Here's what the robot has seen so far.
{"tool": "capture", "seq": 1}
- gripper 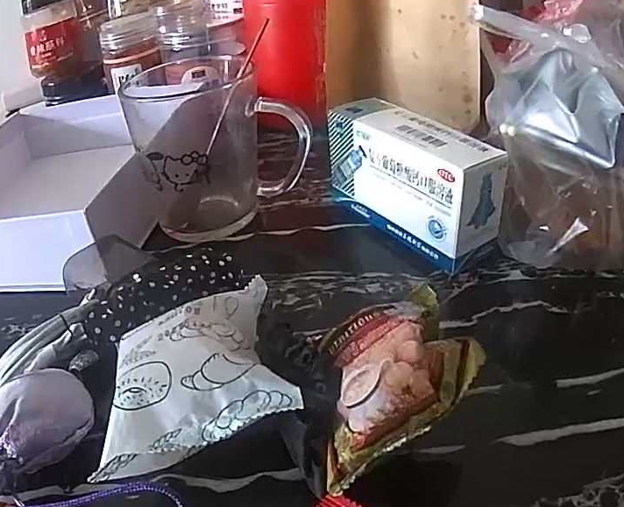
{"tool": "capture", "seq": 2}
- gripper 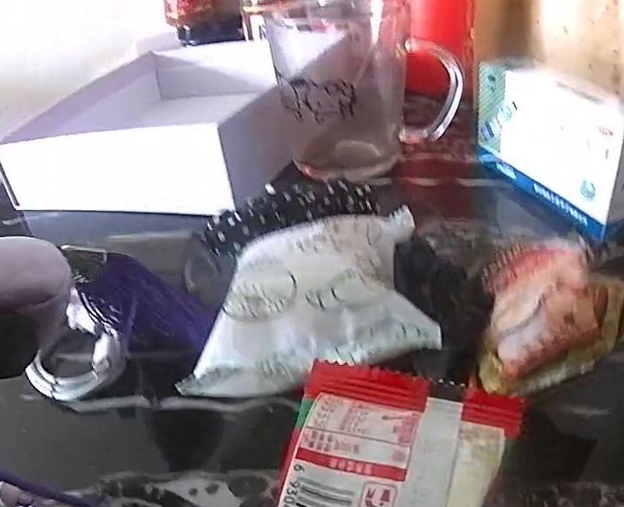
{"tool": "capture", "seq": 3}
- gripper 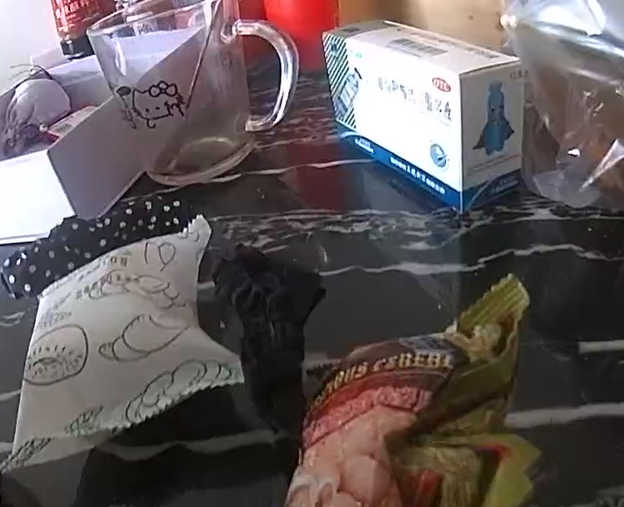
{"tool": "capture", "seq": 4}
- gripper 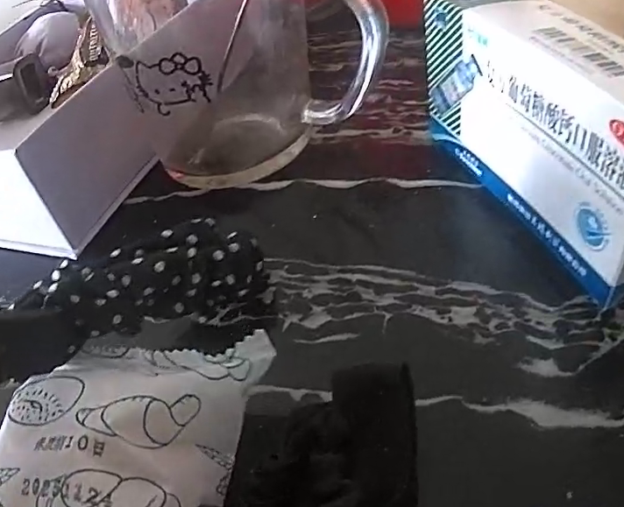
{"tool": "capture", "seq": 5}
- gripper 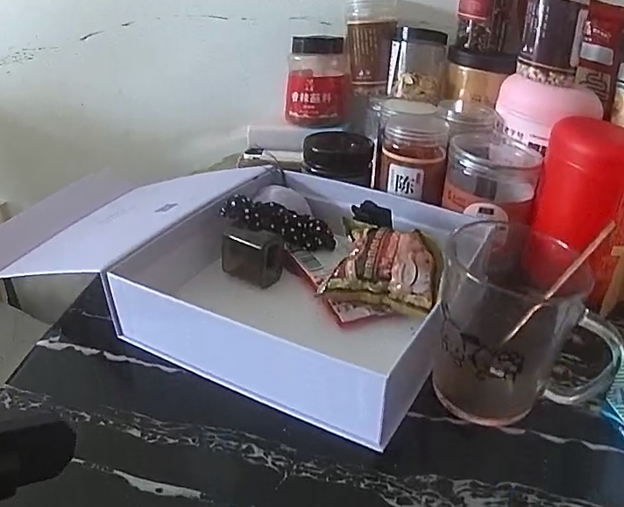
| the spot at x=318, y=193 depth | 20.6 inches. |
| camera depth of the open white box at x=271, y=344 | 12.2 inches. |
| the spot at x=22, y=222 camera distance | 22.0 inches. |
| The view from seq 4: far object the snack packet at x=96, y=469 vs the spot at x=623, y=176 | The spot at x=623, y=176. |
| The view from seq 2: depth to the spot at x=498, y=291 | 6.6 inches. |
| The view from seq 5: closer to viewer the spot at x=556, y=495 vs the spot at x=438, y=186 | The spot at x=556, y=495. |
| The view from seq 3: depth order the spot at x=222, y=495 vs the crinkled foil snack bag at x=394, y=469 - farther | The spot at x=222, y=495. |
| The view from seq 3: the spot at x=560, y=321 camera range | 7.5 inches. |
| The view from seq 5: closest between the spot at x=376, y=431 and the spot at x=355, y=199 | The spot at x=376, y=431. |
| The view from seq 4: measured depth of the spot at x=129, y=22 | 6.8 inches. |
